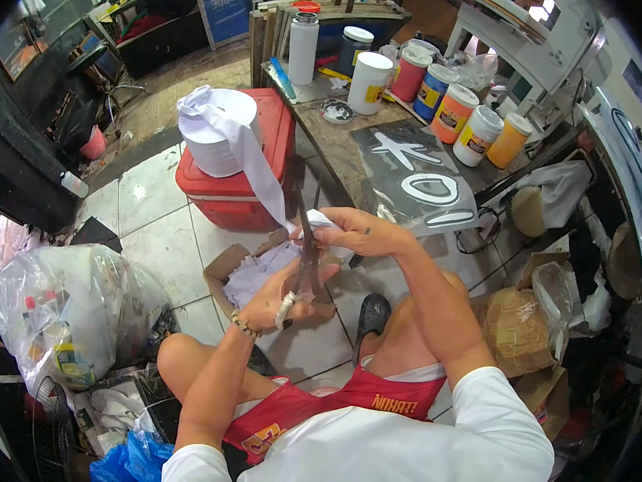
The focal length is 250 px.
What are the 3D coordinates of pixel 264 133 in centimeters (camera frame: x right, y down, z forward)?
(-16.3, -31.6, 66.6)

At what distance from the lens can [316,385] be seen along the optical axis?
705 mm

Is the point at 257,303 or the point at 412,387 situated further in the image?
the point at 412,387

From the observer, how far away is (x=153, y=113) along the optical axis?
1169 mm

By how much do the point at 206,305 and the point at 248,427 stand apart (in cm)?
53.2

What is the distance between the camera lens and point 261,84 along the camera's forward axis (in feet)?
3.518

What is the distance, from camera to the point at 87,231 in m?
0.780

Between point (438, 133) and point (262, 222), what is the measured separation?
0.615 m

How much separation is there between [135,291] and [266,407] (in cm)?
54.1

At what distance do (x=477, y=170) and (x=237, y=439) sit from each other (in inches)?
35.59

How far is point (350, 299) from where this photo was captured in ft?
2.724

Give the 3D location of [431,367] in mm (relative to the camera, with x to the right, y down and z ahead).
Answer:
(210, 236, 386)

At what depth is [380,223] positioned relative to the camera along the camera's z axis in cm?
32.4

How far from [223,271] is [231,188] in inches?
9.12

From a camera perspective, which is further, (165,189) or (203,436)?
(165,189)

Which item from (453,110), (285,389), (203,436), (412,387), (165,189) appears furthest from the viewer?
(165,189)

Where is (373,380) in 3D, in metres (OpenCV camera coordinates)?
(0.112, 0.293, 0.453)

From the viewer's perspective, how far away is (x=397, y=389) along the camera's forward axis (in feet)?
1.333

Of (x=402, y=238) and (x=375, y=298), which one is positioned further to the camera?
(x=375, y=298)

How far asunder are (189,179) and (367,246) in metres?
0.540

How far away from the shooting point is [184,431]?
0.261 metres

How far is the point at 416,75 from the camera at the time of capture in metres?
0.597

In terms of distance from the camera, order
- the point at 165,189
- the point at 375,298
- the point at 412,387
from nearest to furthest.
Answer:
the point at 412,387 → the point at 375,298 → the point at 165,189
